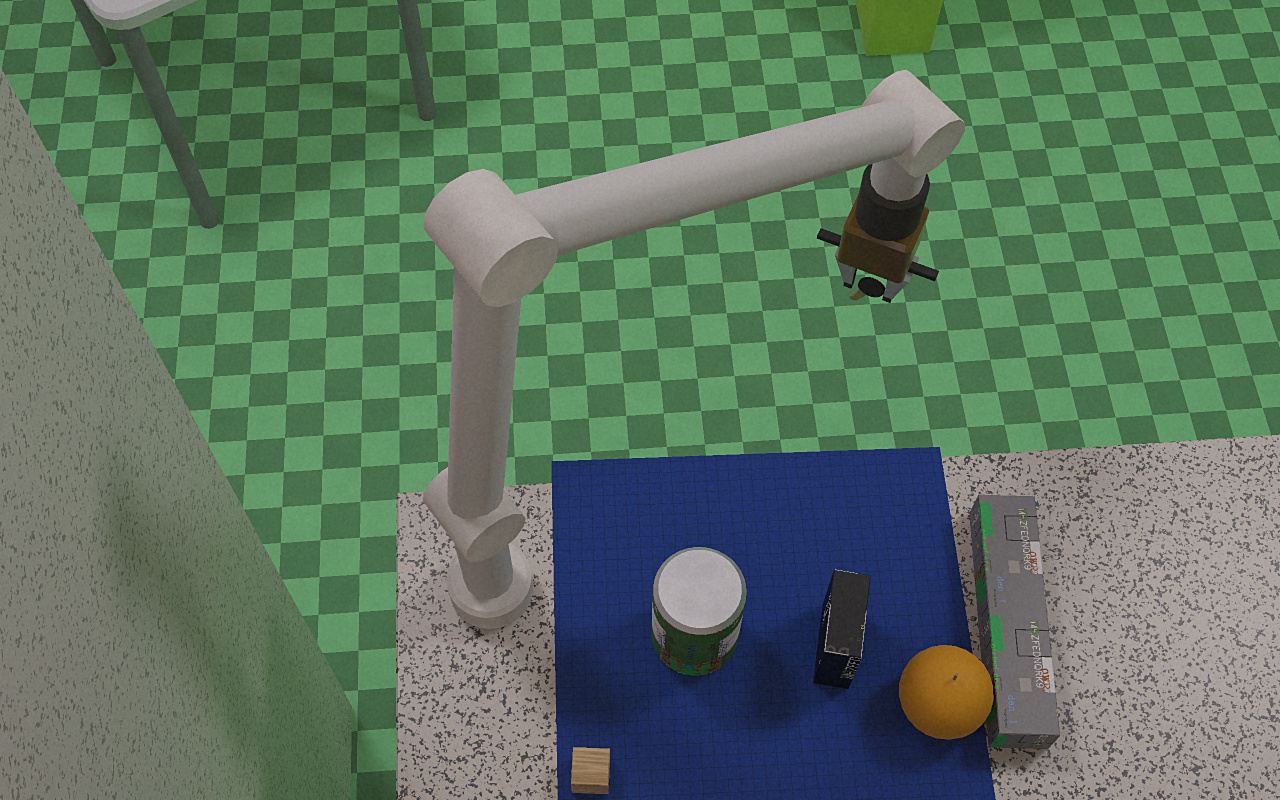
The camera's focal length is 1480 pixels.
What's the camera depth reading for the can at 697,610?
About 1.16 m from the camera.
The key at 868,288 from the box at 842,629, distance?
I get 0.31 m.
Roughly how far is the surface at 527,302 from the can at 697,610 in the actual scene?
Straight line: 1.09 m.
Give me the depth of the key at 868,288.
Approximately 1.32 m.
